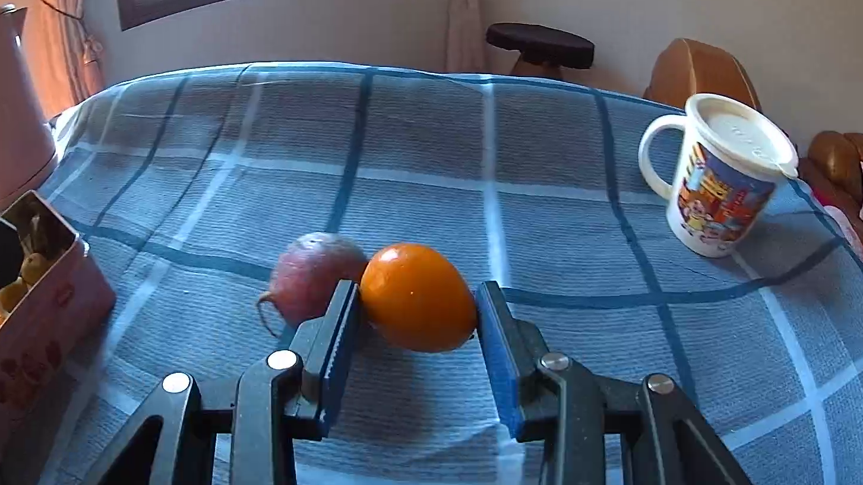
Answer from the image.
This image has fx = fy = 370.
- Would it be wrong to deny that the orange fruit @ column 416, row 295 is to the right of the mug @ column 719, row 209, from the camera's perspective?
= no
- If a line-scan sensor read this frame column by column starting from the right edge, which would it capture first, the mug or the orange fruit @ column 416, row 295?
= the mug
